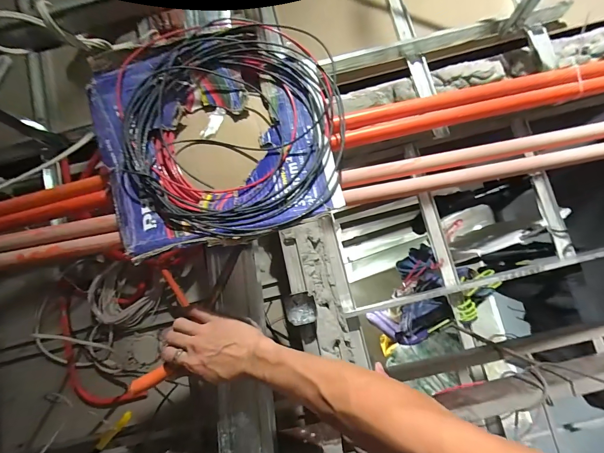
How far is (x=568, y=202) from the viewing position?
60.31 inches

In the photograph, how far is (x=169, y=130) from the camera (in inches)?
19.02

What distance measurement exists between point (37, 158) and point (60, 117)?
23.7 cm

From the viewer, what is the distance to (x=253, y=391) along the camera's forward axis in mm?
465

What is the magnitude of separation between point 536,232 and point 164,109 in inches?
54.83

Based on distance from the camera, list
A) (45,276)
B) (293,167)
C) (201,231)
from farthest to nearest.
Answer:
(45,276), (293,167), (201,231)

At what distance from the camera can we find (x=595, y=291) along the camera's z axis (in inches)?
63.71

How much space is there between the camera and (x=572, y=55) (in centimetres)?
103.5

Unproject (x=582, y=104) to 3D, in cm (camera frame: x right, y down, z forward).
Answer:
(111.4, -48.3, 121.9)

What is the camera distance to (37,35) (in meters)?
0.678

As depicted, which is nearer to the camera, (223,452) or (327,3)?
(223,452)

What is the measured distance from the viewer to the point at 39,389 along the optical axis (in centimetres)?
124.7

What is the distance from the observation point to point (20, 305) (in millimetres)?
1166

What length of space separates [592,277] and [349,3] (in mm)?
1804

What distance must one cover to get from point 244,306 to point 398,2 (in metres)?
1.174

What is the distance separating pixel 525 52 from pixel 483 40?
14.0cm

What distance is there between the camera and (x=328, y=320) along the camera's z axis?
0.992 m

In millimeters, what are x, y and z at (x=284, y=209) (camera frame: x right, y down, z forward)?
(-24, -24, 416)

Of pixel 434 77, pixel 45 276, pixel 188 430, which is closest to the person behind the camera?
pixel 188 430

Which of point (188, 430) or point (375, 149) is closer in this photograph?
point (188, 430)

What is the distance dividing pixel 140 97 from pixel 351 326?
3.103 ft

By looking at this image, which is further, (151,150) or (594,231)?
(594,231)

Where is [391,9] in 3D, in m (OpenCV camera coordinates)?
(0.315, -0.764, 1.081)
